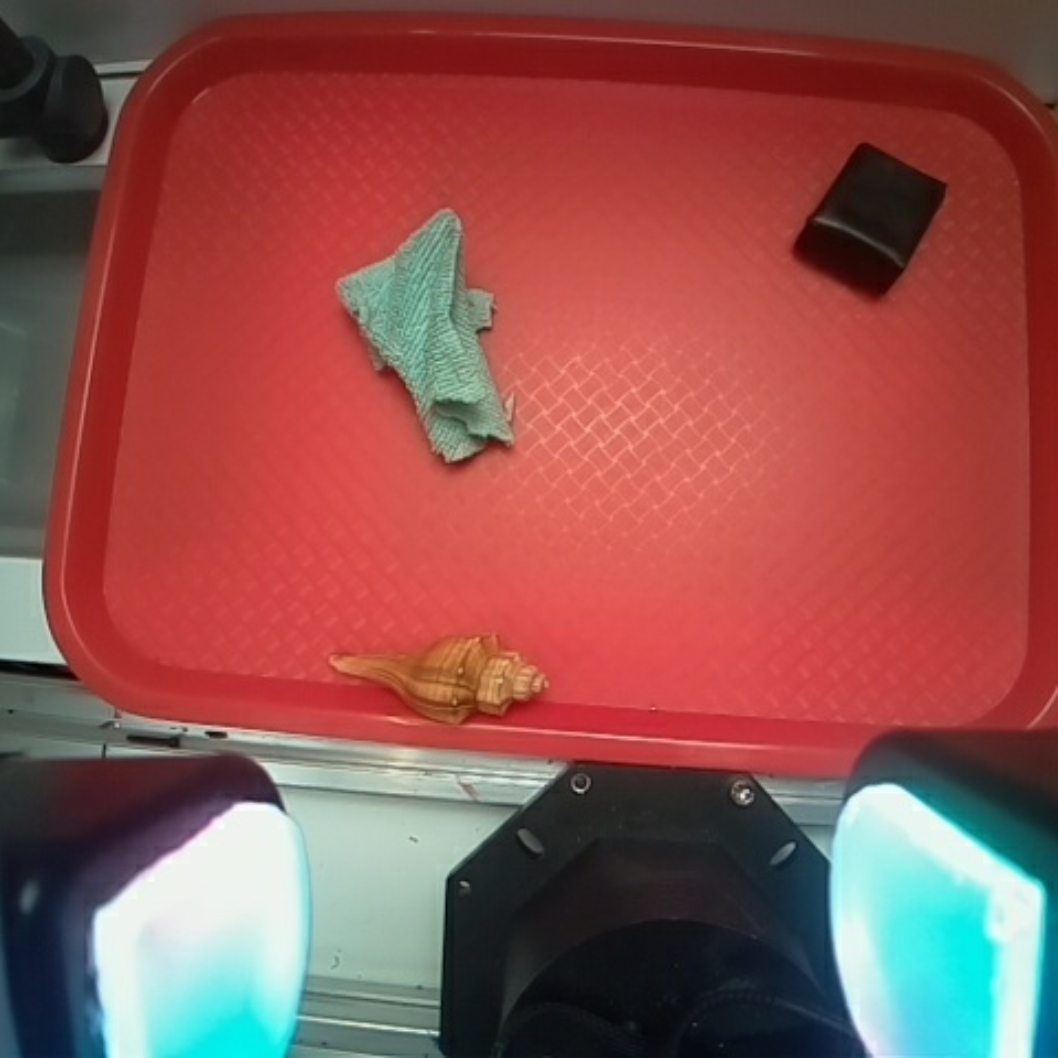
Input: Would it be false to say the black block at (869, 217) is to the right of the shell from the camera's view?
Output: No.
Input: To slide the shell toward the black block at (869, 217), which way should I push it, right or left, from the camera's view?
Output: Right.
